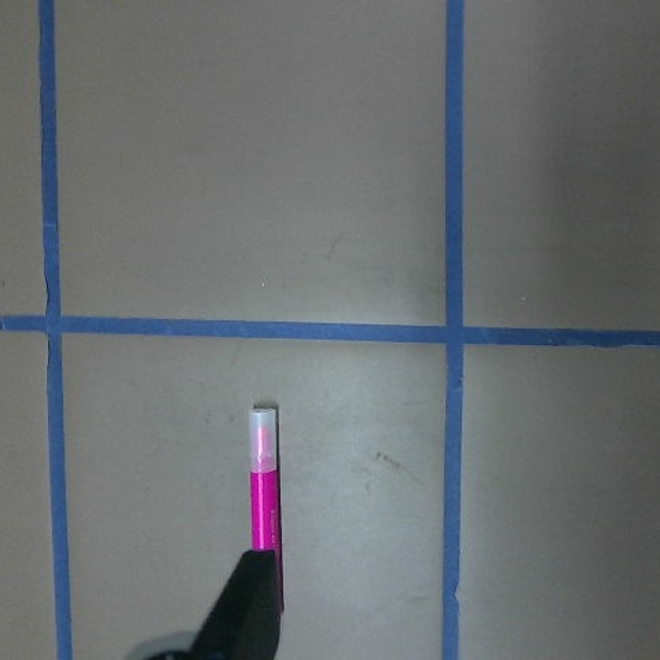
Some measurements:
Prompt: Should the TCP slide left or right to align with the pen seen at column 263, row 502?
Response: left

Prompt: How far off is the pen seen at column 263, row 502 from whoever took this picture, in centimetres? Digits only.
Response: 35.9

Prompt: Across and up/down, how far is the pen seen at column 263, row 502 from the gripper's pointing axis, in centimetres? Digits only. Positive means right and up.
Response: [-10.0, -5.9]

